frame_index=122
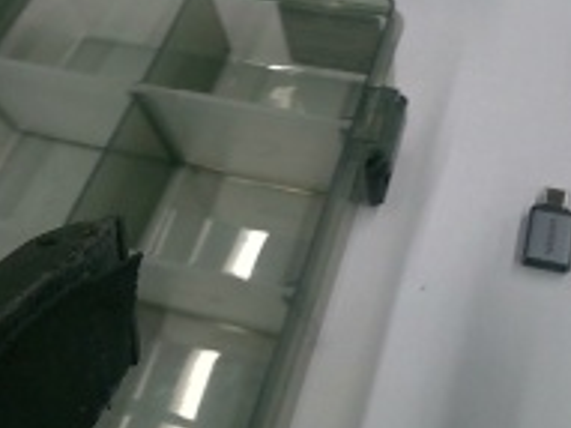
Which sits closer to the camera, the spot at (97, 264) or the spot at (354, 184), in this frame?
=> spot at (97, 264)
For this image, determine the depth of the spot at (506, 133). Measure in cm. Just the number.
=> 20.8
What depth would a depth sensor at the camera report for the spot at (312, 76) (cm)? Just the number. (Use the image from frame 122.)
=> 23.0
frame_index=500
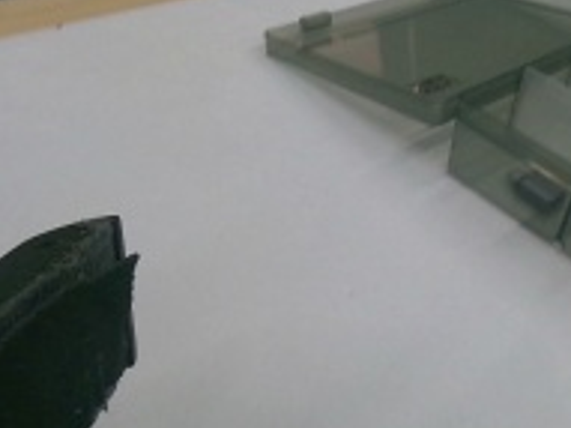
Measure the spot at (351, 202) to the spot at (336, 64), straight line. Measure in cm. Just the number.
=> 9.2
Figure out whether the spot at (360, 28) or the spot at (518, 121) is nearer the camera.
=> spot at (518, 121)
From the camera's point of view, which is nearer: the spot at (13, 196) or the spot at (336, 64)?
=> spot at (13, 196)
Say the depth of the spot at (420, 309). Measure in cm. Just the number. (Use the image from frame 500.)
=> 23.2
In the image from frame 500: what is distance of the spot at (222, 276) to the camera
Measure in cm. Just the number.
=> 24.3
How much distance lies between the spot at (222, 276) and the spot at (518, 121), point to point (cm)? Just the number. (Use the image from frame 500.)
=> 16.0
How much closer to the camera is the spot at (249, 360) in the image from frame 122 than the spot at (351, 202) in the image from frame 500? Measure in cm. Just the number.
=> 8.8
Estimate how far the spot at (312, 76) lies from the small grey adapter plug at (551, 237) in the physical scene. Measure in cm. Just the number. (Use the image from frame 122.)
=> 10.1
